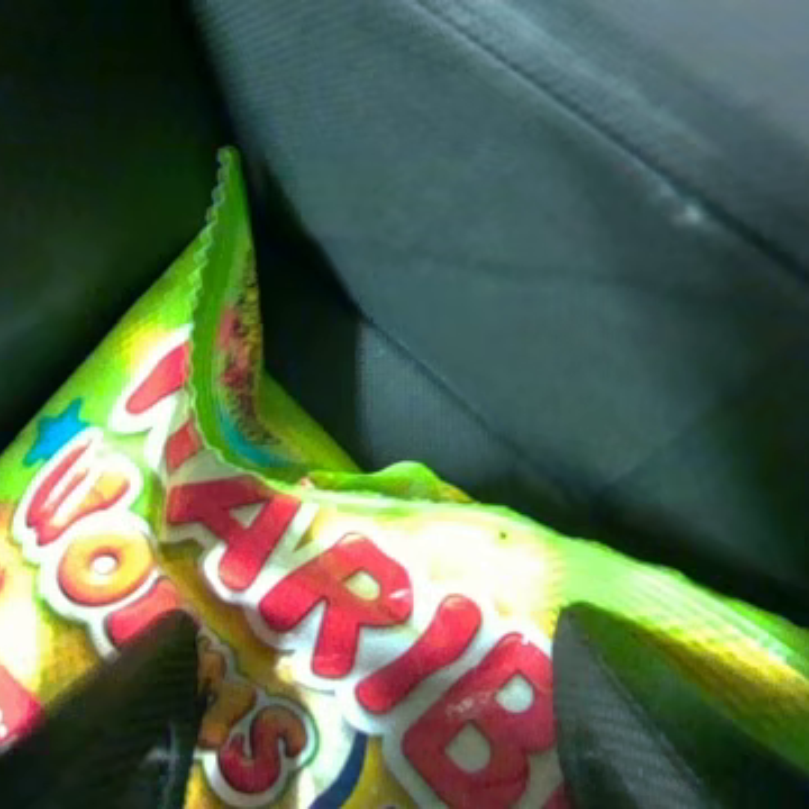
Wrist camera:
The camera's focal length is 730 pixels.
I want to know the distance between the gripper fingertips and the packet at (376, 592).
0.010 m
